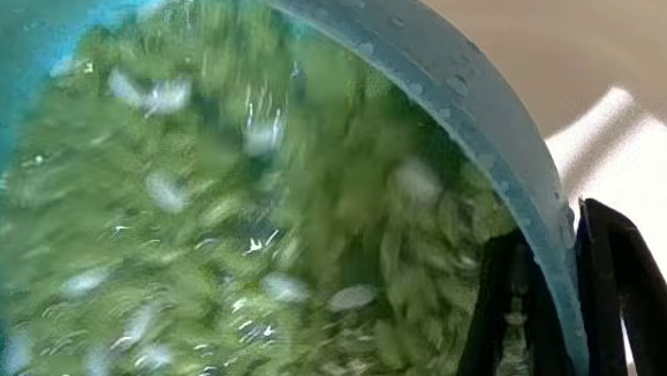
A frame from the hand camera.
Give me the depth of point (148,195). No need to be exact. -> approximately 7 inches
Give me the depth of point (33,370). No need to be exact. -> approximately 8 inches
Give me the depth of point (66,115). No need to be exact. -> approximately 7 inches
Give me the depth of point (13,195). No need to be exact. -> approximately 7 inches
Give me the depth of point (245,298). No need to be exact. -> approximately 6 inches
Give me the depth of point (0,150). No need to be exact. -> approximately 7 inches
